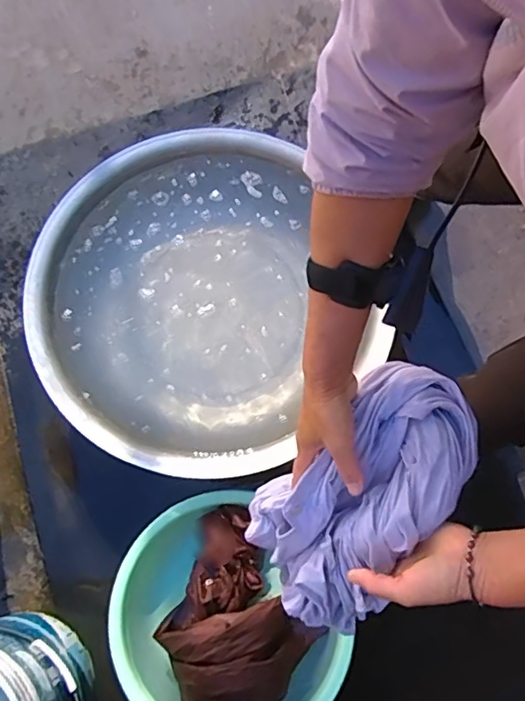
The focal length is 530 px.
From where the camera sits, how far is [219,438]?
37.96 inches

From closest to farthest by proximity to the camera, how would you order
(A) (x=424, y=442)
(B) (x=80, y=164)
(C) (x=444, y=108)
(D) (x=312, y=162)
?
1. (C) (x=444, y=108)
2. (D) (x=312, y=162)
3. (A) (x=424, y=442)
4. (B) (x=80, y=164)

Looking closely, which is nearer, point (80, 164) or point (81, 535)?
point (81, 535)

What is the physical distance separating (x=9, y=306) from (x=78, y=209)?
286 millimetres

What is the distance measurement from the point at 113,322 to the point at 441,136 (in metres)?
0.768

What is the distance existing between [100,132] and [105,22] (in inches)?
12.42

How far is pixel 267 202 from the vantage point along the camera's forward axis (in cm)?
106.5

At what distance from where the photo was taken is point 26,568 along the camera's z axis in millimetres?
994

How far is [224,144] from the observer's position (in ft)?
3.535

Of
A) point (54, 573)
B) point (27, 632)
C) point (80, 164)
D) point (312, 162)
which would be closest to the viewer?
point (312, 162)

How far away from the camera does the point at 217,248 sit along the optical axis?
3.472ft

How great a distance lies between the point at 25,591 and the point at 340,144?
0.980m

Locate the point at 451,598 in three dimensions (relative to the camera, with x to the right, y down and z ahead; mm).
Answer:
(155, 203, 437)

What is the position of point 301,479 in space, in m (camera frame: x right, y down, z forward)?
(0.039, 0.126, 0.522)

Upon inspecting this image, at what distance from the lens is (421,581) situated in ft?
1.478

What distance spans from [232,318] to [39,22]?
3.056 ft

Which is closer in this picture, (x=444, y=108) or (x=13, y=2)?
(x=444, y=108)

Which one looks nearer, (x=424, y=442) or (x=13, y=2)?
(x=424, y=442)

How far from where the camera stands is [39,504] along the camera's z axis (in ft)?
3.431

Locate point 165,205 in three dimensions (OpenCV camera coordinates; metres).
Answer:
(-0.192, -0.287, 1.057)

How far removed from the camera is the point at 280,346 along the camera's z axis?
3.503 ft

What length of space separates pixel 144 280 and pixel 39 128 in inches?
20.96

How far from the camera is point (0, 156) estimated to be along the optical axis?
1232mm
